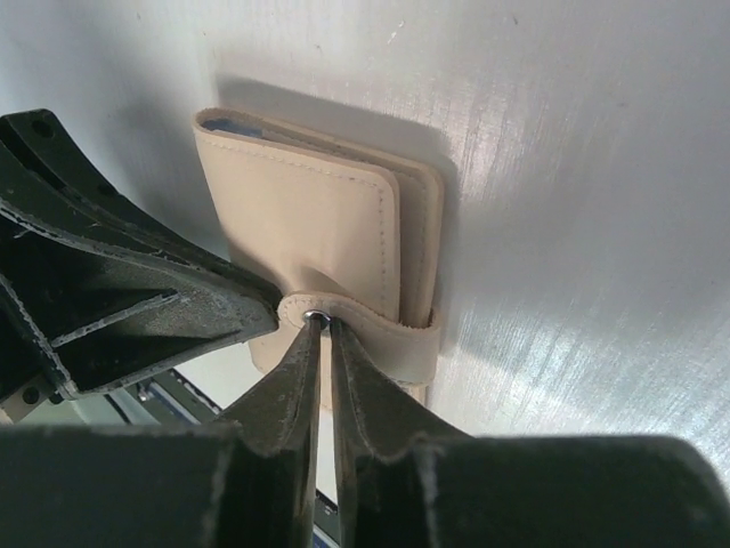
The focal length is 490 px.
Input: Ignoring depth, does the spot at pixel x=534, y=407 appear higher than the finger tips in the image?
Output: No.
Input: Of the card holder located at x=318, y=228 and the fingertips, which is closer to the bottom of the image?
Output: The fingertips.
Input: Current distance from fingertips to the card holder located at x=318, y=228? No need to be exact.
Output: About 34 mm.
